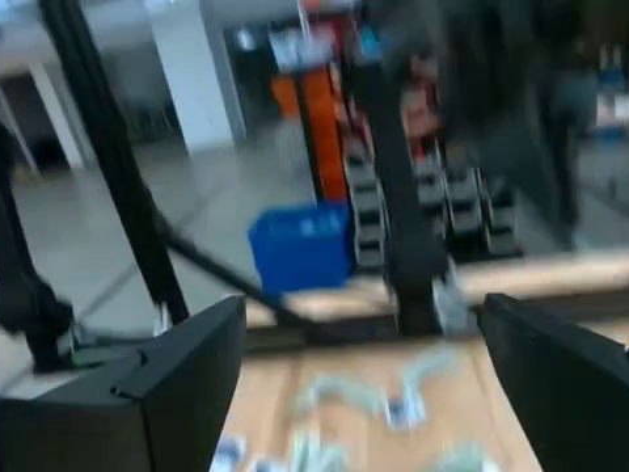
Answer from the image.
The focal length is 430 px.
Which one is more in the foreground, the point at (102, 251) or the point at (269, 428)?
The point at (269, 428) is in front.
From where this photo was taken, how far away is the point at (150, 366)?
6.7 cm, roughly.
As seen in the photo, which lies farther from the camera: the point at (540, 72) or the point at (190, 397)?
The point at (540, 72) is the farther one.
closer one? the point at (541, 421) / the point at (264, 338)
That would be the point at (541, 421).
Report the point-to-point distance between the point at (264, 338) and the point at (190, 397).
I get 62.4 cm.
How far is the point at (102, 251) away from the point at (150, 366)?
Close to 407.9 cm.
